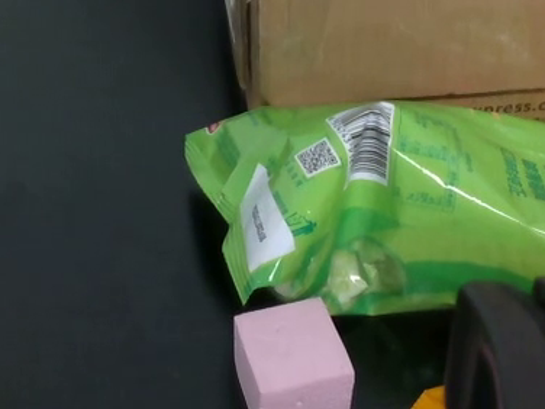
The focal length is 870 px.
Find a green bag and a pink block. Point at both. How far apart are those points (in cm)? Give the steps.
Green bag: pixel (371, 208), depth ≈ 31.0 cm
Pink block: pixel (293, 367), depth ≈ 29.0 cm
Difference across the image ≈ 5.9 cm
Depth difference = 31.0 − 29.0 = 2.0 cm
Straight-line distance = √(difference across the image² + depth difference²) = √(5.9² + 2.0²) = 6.2 cm
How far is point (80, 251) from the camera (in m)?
0.380
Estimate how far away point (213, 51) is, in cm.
49.5
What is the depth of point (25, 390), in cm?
32.7
